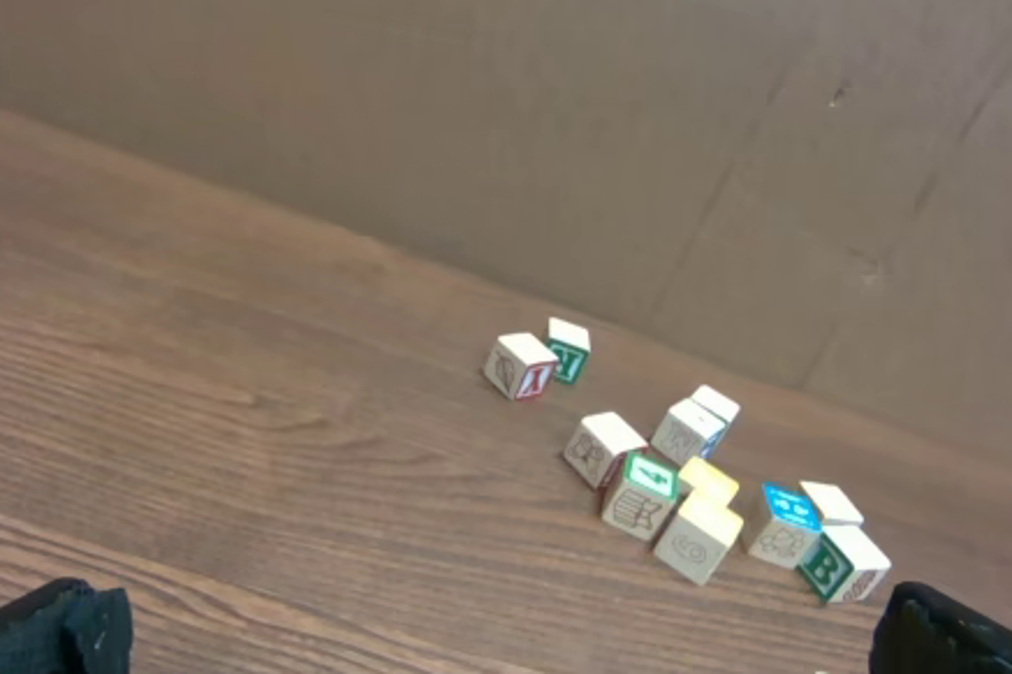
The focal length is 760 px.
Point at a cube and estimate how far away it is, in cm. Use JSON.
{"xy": [844, 568], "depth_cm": 40.2}
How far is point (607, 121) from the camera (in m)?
0.576
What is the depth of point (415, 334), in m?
0.509
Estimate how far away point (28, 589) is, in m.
0.261
